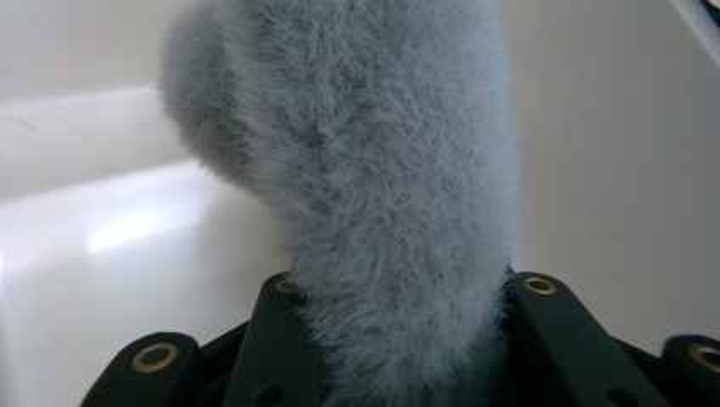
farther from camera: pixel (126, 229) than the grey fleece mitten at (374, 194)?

yes

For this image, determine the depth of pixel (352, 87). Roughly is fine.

It's about 0.06 m away.

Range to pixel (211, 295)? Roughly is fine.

0.17 m from the camera.

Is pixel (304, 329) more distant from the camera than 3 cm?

yes

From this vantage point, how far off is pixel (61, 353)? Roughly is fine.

Close to 0.15 m.

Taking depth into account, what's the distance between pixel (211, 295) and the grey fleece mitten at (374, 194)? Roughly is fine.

My estimate is 0.14 m.

